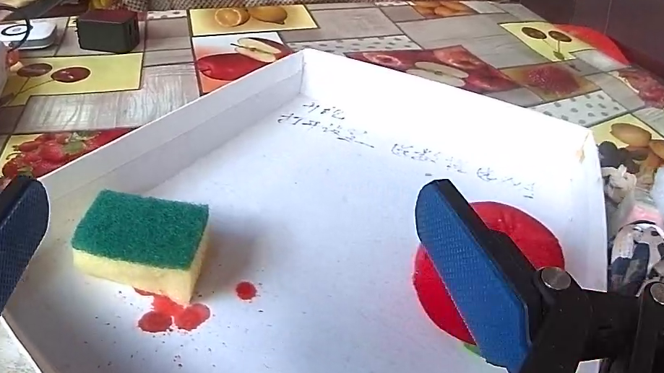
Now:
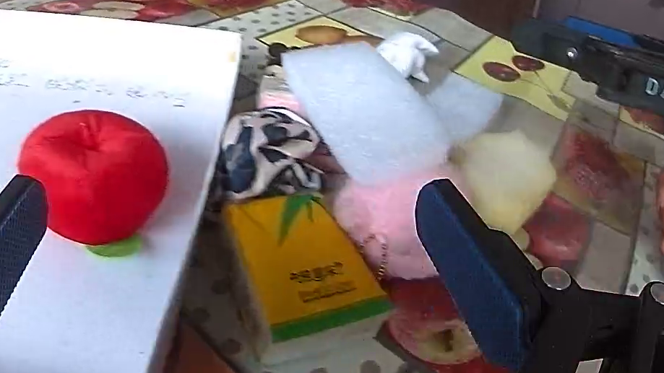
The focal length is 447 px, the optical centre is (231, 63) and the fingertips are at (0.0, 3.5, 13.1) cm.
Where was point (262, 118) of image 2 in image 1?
[652, 236]
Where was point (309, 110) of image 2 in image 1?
out of view
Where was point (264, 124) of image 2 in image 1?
[658, 243]
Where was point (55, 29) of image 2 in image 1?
[396, 87]
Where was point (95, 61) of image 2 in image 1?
[440, 131]
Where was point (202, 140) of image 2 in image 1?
[574, 243]
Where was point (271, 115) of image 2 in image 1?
[655, 233]
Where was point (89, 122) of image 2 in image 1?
[505, 218]
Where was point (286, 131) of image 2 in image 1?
out of view
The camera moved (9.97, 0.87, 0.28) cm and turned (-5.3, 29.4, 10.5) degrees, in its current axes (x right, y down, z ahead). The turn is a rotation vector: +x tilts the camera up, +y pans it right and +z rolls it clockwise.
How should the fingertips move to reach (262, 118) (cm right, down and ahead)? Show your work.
Same point in image 1: (652, 236)
Lens distortion: too large to triangulate
Depth by eye ≈ 19.9 cm
Right of the camera = (x - centre x) × depth / focal length = (262 - 231) × 19.9 / 447 = 1.4 cm
Down from the camera = (y - centre y) × depth / focal length = (118 - 63) × 19.9 / 447 = 2.4 cm
From the fingertips = (right, down, depth) - fingertips = (1.4, 2.4, 19.9) - (0.0, 3.5, 13.1) = (1.4, -1.1, 6.8) cm
Between the fingers? no
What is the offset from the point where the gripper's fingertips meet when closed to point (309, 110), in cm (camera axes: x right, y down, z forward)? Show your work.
Same point in image 1: out of view, so can't triangulate
Depth by eye ≈ 21.2 cm
Right of the camera = (x - centre x) × depth / focal length = (309 - 231) × 21.2 / 447 = 3.7 cm
Down from the camera = (y - centre y) × depth / focal length = (110 - 63) × 21.2 / 447 = 2.2 cm
From the fingertips = (right, down, depth) - fingertips = (3.7, 2.2, 21.2) - (0.0, 3.5, 13.1) = (3.7, -1.3, 8.1) cm
Between the fingers? no
